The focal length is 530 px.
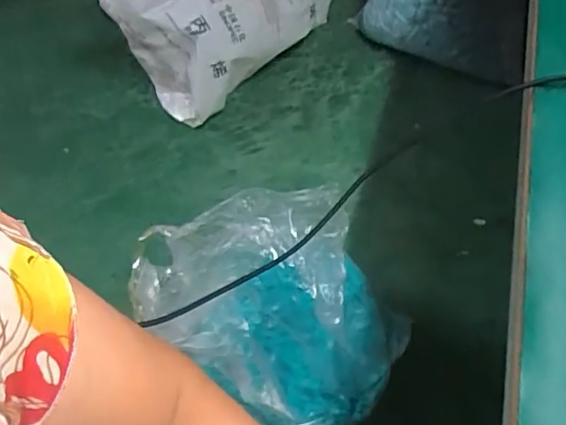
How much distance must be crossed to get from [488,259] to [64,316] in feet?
3.60

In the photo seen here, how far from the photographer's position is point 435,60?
1509 millimetres

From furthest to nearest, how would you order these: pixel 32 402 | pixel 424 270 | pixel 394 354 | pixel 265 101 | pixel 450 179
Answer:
pixel 265 101, pixel 450 179, pixel 424 270, pixel 394 354, pixel 32 402

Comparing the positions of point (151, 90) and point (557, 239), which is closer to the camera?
point (557, 239)

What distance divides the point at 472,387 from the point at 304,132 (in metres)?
0.73

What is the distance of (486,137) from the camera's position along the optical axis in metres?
1.37

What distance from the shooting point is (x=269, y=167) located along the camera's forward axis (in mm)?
1373

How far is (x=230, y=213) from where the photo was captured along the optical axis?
776 mm

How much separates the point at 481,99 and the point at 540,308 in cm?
115.4

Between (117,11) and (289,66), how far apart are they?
538mm

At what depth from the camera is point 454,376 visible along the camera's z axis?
3.426 feet

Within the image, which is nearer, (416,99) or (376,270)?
(376,270)

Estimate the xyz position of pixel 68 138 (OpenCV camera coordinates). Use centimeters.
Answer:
(-60.2, -20.6, 146.0)

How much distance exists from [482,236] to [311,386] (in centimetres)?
57.9

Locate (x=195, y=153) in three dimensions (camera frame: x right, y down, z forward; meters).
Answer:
(-0.229, -0.155, 1.371)

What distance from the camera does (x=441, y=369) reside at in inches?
41.87

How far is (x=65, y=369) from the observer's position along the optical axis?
0.24m

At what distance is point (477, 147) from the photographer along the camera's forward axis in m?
1.36

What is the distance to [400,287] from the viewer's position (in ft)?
3.89

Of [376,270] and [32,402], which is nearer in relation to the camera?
[32,402]

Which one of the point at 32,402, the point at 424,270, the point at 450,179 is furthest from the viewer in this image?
the point at 450,179

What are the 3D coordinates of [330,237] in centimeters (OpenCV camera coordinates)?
(6.5, 3.3, 72.3)

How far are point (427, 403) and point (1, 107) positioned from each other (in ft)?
4.71
